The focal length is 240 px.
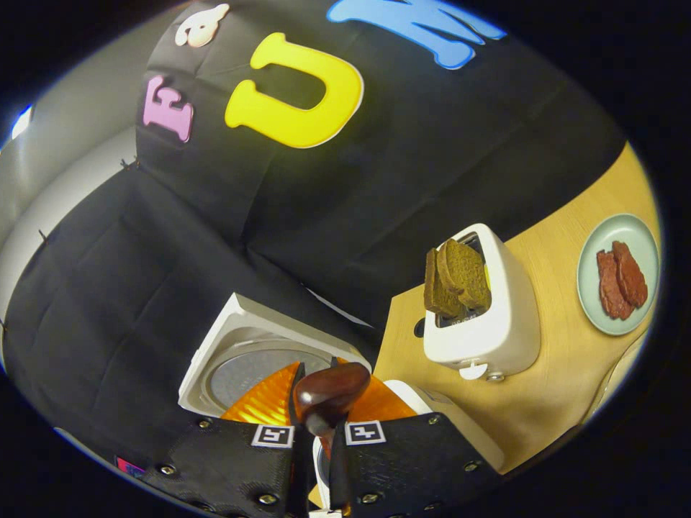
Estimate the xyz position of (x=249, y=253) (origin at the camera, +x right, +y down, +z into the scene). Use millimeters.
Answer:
(-311, -21, 708)

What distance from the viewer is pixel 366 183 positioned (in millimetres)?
486

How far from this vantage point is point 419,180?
1.450 feet

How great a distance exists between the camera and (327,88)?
0.338 metres

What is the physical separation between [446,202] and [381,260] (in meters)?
0.254

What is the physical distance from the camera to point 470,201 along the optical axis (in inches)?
17.04

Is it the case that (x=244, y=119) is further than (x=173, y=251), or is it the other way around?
(x=173, y=251)

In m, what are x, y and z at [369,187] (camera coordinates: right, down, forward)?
(0.057, -0.179, 0.490)

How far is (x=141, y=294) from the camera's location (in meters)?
0.583

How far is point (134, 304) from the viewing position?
1.828 ft

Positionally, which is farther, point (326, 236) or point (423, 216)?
point (326, 236)

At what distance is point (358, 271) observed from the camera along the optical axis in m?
0.682

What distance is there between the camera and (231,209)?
0.632 metres

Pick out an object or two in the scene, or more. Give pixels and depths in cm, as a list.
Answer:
- spoon (328, 391): 8.0 cm

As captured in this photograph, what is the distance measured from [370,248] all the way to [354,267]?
0.314 ft

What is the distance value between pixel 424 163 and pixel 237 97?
461 millimetres

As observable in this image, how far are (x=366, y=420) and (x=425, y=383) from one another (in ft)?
1.434

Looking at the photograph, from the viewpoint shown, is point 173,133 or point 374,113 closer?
point 374,113
